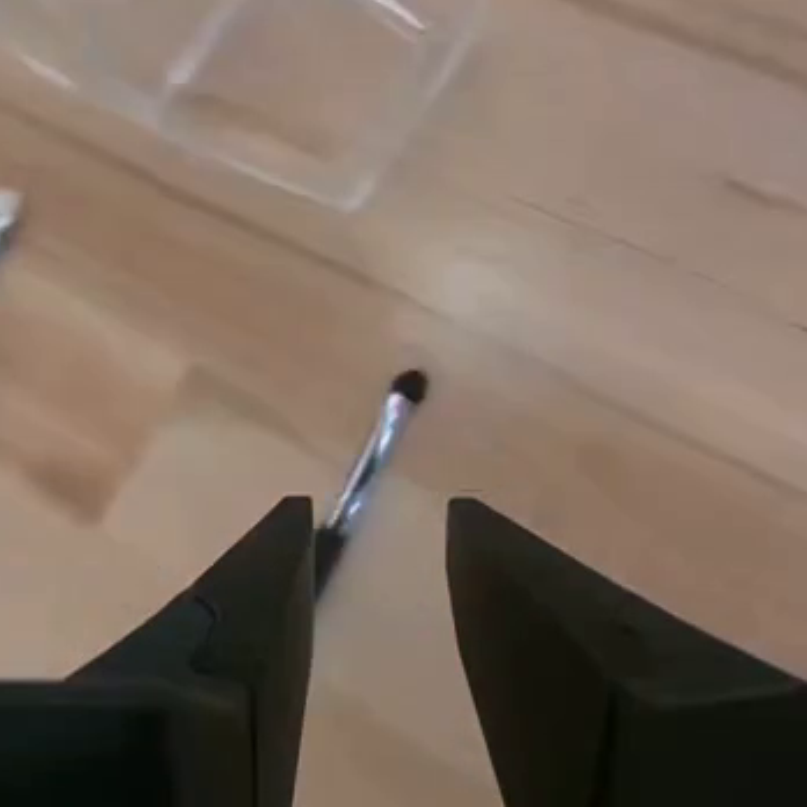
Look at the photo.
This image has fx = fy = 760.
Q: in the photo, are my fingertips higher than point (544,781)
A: yes
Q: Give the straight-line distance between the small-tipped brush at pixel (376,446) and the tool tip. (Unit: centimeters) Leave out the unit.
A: 4.9
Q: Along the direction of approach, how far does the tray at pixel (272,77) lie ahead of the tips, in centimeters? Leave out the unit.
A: 9.7
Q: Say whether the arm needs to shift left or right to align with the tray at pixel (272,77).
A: left
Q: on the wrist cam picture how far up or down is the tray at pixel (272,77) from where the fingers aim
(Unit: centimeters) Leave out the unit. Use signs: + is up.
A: 6.3
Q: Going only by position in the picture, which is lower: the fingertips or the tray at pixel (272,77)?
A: the fingertips
